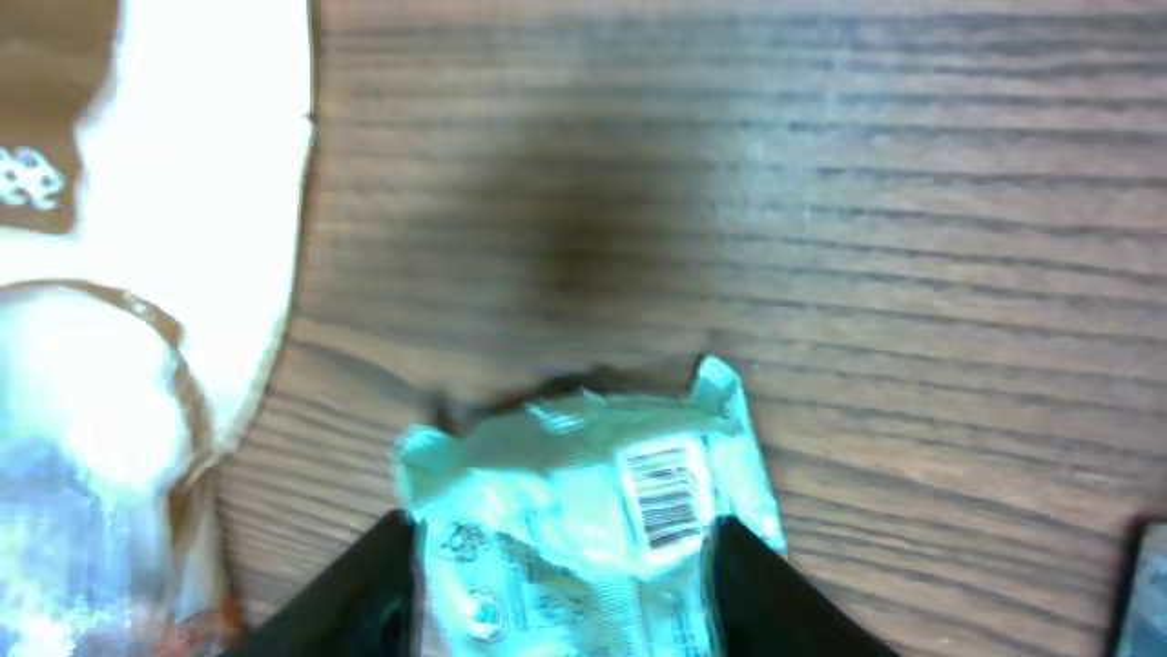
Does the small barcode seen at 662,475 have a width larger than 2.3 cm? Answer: No
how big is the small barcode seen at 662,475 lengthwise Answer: 1.6 cm
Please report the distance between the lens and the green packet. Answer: 10.6 cm
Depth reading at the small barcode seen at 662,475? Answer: 10.7 cm
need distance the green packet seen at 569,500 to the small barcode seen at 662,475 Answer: 1.7 cm
